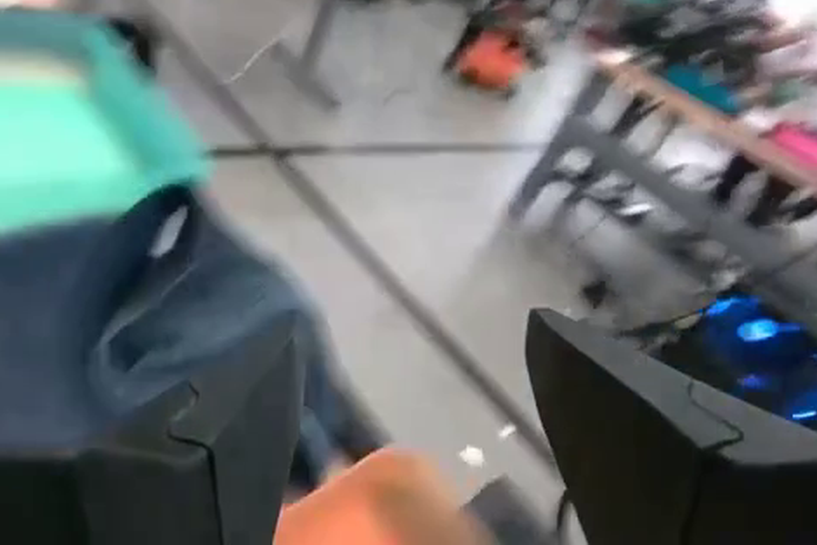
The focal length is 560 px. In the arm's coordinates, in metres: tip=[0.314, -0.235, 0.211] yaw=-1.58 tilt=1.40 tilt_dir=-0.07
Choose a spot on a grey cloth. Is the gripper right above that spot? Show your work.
Grey cloth: pixel (18, 365)
Where the gripper would land: below the picture
Gap right in the picture ~ -0.129 m
Gap up in the picture ~ 0.128 m
Picture right, in the arm's axes = (cos(yaw), sin(yaw)) = (cos(-1.58), sin(-1.58)) = (-0.009, -1.000)
Picture up, in the arm's axes = (-sin(yaw), cos(yaw)) = (1.000, -0.009)
Move = gap right * picture right + gap up * picture up = -0.129 * (-0.009, -1.000) + 0.128 * (1.000, -0.009) = (0.129, 0.128) m
New position = tip + move = (0.314, -0.235) + (0.129, 0.128) = (0.443, -0.107) m
Distance to move = sqrt(0.129**2 + 0.128**2) = 0.182 m
Lined up (within 0.02 m)? 0.182 >= 0.02, so no
